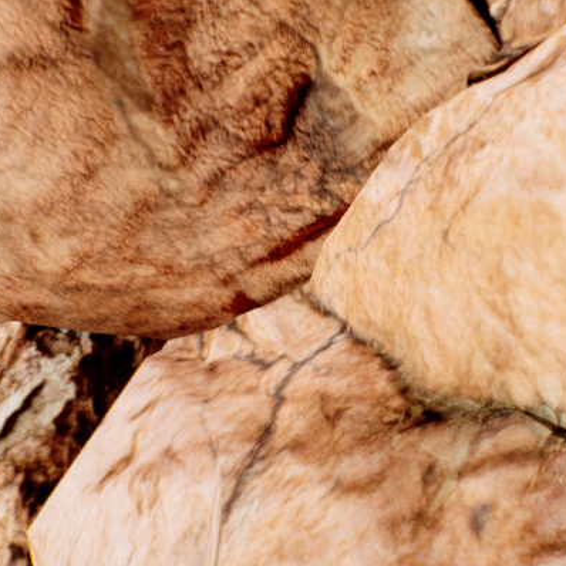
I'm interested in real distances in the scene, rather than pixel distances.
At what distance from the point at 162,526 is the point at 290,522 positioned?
7.95ft

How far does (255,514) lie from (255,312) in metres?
3.98

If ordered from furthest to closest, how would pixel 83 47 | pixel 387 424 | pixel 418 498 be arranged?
pixel 83 47, pixel 387 424, pixel 418 498

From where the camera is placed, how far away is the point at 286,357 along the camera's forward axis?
6.28m

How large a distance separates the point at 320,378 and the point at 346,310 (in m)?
1.17

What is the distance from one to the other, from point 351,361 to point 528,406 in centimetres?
228

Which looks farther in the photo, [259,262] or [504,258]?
[259,262]

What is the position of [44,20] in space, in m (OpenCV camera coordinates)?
(-2.43, -2.73, 4.95)

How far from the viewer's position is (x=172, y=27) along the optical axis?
5.49 meters

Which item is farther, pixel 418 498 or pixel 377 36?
pixel 377 36

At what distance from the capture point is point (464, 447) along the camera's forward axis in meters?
3.20

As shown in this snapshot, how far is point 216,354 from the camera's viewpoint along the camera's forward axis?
25.1ft

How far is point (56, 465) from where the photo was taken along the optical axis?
24.1 feet

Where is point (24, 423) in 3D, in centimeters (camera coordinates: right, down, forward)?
(-376, 206, 729)

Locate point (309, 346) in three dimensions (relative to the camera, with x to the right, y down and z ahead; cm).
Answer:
(40, 86, 628)

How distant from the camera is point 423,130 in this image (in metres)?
5.55

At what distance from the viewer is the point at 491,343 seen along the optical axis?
3624 millimetres

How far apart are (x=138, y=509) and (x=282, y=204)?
13.7 ft

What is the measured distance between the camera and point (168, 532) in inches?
206

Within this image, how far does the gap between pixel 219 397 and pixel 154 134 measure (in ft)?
11.3

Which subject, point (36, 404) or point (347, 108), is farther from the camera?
point (36, 404)

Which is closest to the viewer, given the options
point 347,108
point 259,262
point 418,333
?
point 418,333

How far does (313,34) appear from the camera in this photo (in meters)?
5.90
